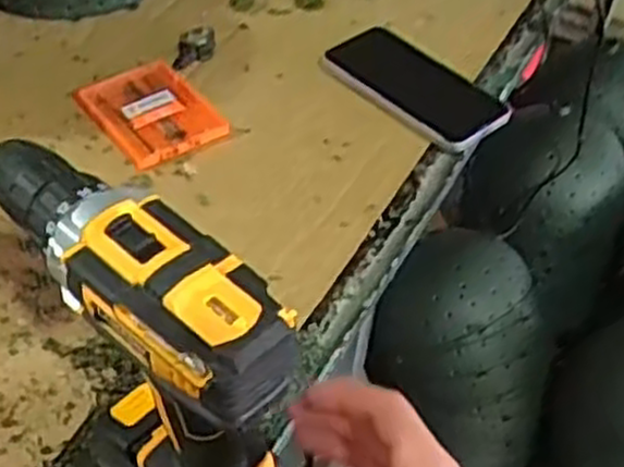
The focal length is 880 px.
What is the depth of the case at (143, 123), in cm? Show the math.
Opposite edges: (73, 94), (231, 131)
Actual span parallel to the image plane: about 13.8 cm
Span in the image = sqrt((231 - 73)^2 + (131 - 94)^2) = 162 px
Distance = focal length * actual span / span in the image = 880 * 13.8 / 162 = 75.0 cm
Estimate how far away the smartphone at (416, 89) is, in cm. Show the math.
Opposite edges: (341, 42), (488, 135)
Actual span parallel to the image plane: about 15.2 cm
Span in the image = sqrt((488 - 341)^2 + (135 - 42)^2) = 174 px
Distance = focal length * actual span / span in the image = 880 * 15.2 / 174 = 76.9 cm
